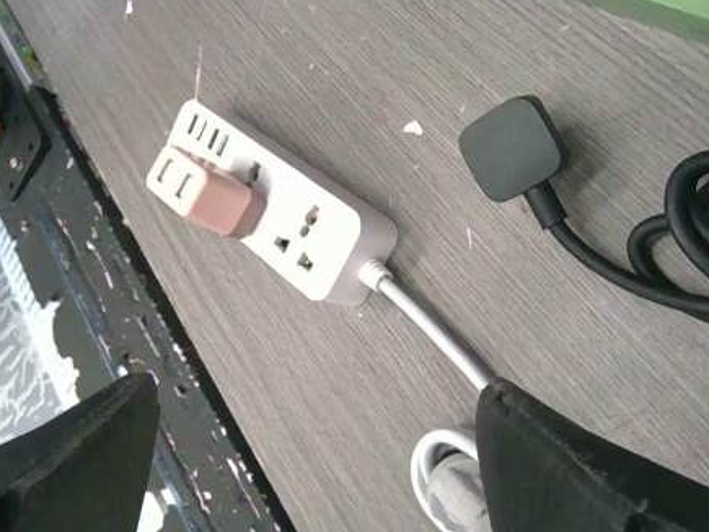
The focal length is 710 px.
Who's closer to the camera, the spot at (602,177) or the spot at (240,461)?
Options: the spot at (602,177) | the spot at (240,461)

the spot at (602,177)

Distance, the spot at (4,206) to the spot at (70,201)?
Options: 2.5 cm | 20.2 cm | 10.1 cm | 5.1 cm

10.1 cm

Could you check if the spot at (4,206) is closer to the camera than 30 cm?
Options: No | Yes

No

